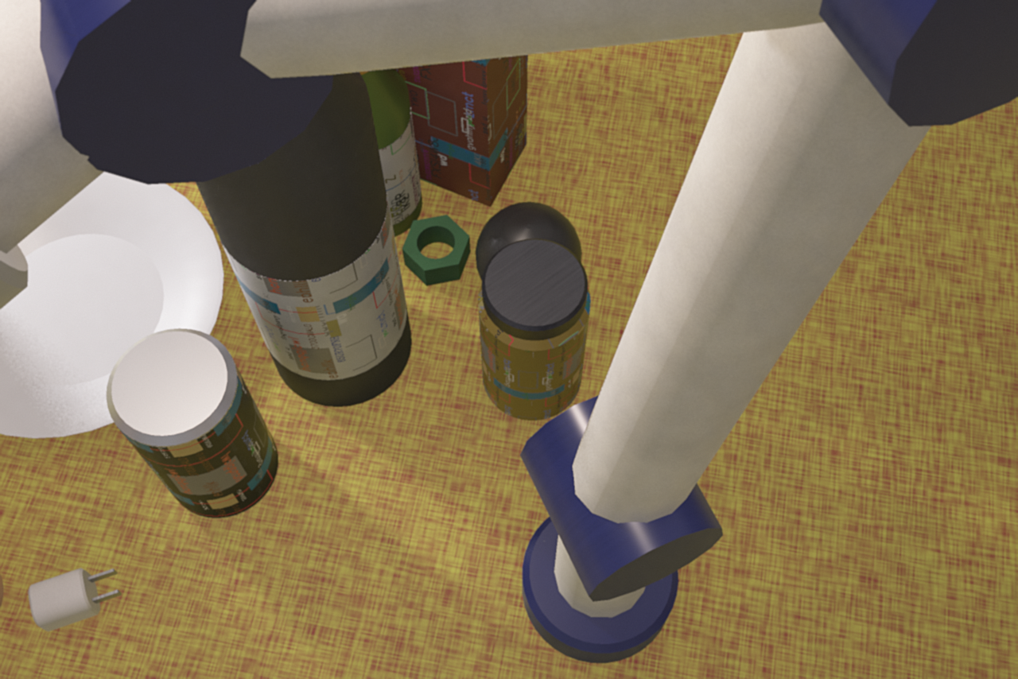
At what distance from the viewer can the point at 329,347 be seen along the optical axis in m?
0.625

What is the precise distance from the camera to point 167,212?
744 mm

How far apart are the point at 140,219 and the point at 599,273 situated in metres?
0.305

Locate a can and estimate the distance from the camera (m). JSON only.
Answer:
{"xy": [193, 421], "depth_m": 0.561}

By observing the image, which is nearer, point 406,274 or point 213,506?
point 213,506

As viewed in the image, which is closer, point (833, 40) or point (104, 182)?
point (833, 40)

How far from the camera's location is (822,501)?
668mm

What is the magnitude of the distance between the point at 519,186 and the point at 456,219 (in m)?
0.050

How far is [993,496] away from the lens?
26.32 inches

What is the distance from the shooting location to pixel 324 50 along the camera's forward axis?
252 mm

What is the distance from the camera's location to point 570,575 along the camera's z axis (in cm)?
56.2

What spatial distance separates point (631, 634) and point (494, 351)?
0.552 ft

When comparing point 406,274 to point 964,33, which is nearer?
point 964,33

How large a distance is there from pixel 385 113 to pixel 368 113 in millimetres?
144

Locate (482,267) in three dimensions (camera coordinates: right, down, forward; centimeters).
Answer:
(-1.6, -4.4, 69.2)

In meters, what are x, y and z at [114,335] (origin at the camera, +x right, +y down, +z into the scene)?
(-0.250, -0.002, 0.716)

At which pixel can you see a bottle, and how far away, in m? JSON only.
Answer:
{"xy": [320, 254], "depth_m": 0.542}

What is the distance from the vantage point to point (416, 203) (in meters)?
0.744

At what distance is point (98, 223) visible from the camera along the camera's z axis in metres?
0.751
